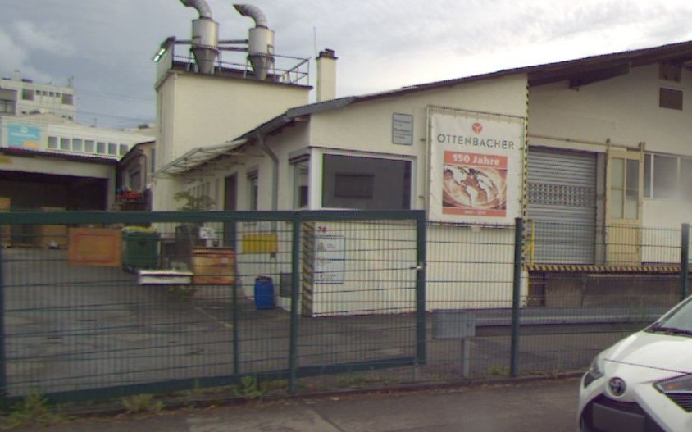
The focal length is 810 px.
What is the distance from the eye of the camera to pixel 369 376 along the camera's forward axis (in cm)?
829

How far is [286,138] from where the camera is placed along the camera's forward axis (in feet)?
54.9

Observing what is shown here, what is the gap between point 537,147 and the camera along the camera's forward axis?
20.2 meters

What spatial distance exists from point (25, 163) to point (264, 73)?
58.1ft

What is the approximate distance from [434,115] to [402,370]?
27.8 ft

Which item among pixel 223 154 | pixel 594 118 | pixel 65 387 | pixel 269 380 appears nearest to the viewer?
pixel 65 387

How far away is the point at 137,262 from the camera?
7466mm

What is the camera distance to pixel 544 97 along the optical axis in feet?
65.1

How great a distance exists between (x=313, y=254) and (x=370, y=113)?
2.87 m

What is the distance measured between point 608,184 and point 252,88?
46.6 feet

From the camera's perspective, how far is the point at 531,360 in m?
9.23

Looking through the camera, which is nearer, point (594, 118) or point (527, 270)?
point (527, 270)

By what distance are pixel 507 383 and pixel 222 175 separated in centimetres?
1523

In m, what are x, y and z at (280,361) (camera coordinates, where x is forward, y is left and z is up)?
(8.04, 0.60, -1.36)

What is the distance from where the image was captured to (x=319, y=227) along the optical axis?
15.6 m

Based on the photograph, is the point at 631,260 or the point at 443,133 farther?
the point at 631,260

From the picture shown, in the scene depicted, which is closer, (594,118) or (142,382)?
(142,382)

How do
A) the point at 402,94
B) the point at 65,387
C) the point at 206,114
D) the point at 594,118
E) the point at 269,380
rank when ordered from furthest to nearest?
the point at 206,114 → the point at 594,118 → the point at 402,94 → the point at 269,380 → the point at 65,387

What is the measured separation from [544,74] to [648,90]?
4.56m

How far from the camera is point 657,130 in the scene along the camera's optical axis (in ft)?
69.0

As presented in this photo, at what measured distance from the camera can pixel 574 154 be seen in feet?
67.2

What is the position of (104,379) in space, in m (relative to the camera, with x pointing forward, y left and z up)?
(7.65, 2.08, -1.40)

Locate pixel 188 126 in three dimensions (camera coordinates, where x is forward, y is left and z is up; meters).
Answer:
(29.13, 5.15, 2.90)
